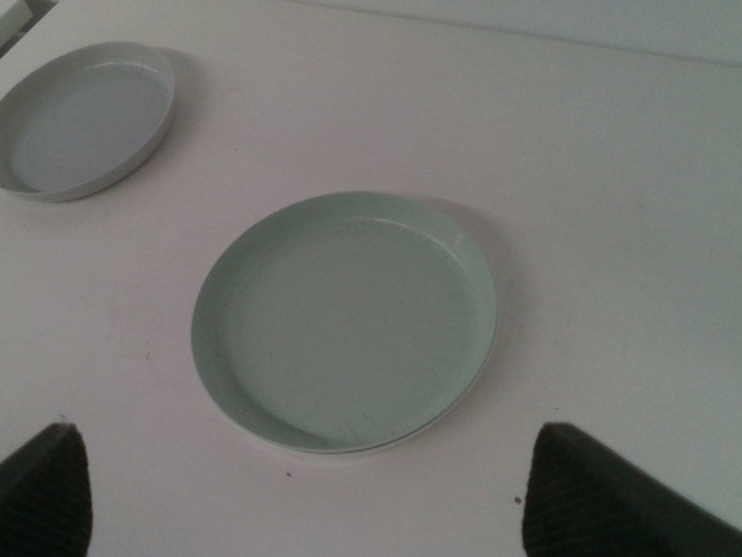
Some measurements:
The real width of the mint green bowl seen at (346, 314) is roughly 18.2 centimeters.
The camera's distance to the mint green bowl seen at (346, 314) comes out to 45.4 centimeters.
